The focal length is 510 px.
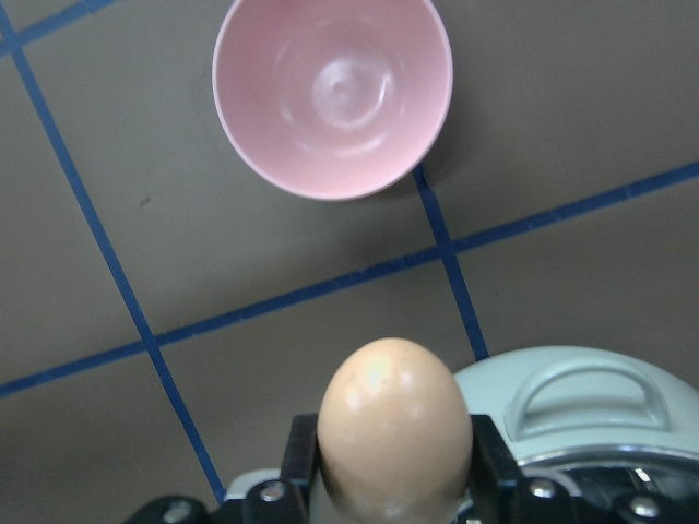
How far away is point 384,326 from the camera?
367mm

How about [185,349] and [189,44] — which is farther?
[185,349]

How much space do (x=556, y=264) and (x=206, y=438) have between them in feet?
0.98

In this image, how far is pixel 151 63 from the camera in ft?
1.14

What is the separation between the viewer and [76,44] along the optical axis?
34.9 cm

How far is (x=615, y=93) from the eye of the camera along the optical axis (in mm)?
314

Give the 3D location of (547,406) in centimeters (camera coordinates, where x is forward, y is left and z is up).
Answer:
(25.8, -9.9, -7.4)

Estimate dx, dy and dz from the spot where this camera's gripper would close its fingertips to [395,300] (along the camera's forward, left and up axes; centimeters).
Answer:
(20.1, -1.8, 3.0)

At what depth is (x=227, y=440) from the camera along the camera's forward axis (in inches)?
15.89

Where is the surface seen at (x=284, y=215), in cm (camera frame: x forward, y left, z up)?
(35.8, 4.9, 3.2)

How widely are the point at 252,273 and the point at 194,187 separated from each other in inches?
2.91

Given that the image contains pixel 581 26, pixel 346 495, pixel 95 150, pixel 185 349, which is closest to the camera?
pixel 346 495

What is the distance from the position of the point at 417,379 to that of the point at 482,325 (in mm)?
230

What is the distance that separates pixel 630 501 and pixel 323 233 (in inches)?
10.75

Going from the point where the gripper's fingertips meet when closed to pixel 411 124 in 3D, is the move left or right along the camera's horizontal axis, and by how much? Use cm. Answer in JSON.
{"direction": "right", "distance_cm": 2.2}

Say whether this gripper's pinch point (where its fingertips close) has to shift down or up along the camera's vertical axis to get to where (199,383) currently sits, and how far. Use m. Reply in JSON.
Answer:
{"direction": "down", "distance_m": 0.038}

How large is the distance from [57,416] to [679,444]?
0.44m

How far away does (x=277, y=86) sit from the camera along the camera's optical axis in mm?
323

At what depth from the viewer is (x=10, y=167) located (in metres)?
0.38

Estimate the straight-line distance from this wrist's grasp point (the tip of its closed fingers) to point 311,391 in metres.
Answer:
0.23

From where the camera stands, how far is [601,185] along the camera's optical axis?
327mm

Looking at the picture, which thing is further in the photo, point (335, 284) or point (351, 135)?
point (335, 284)

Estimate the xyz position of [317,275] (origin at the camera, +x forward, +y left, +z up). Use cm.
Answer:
(36.4, 2.7, -1.1)

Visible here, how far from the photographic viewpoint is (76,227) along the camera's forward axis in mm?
379

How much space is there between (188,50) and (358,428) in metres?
0.30

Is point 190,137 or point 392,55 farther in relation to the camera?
point 190,137

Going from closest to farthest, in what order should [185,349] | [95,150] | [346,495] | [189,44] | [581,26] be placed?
1. [346,495]
2. [581,26]
3. [189,44]
4. [95,150]
5. [185,349]
